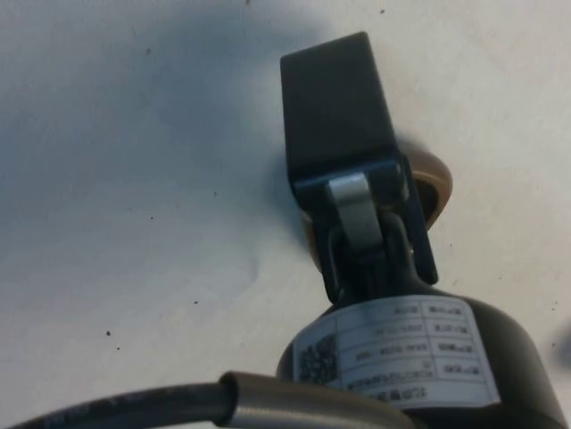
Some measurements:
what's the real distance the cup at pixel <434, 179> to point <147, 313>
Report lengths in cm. Close to 19.6 cm.
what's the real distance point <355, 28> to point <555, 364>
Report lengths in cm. Close to 36.3 cm.
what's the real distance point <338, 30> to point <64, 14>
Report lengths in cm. Close to 10.9 cm.
